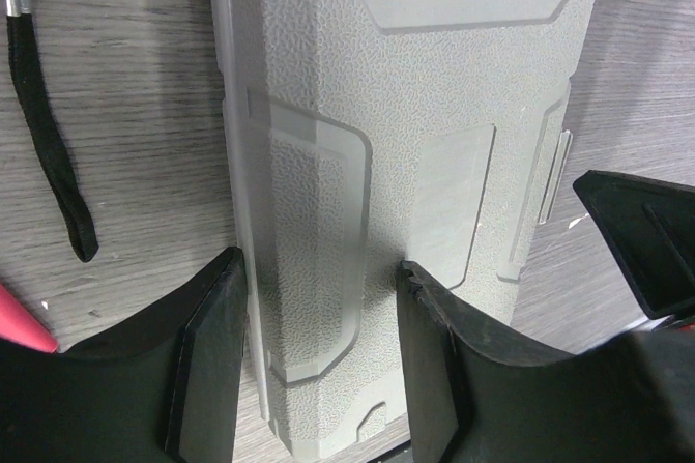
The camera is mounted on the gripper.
left or right to line up w/ the black strap located at column 50, row 163?
left

how far do the fingers have to go forward to get to the black strap located at column 50, row 163
Report lengths in millimetres. No need to be exact. Digits only.
5

